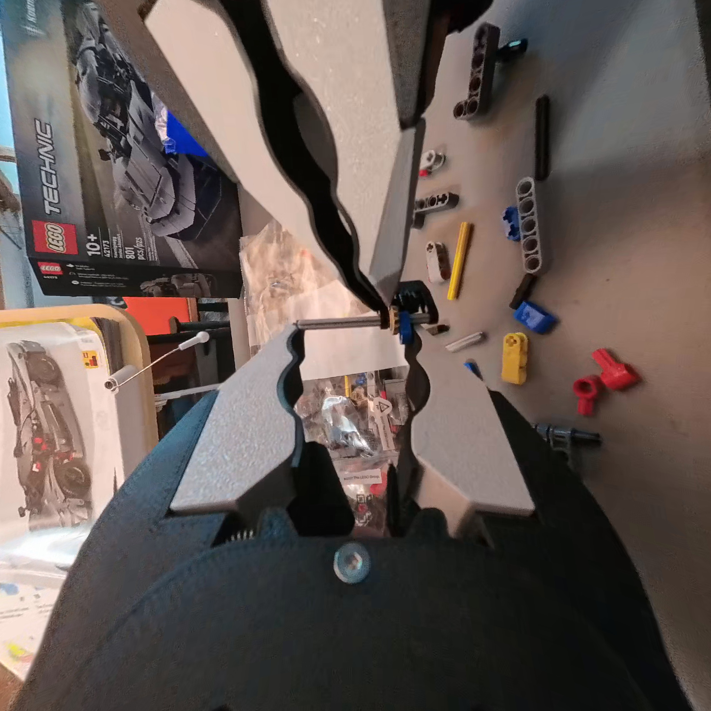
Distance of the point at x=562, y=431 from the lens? Looks like 12.2 cm.
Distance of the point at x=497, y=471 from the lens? Looks like 6.8 cm.
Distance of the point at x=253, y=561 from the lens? Looks like 4.9 cm.
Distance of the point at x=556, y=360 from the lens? Looks like 12.8 cm.
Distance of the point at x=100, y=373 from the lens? Looks like 28.0 cm.
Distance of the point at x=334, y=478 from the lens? Looks like 9.0 cm.
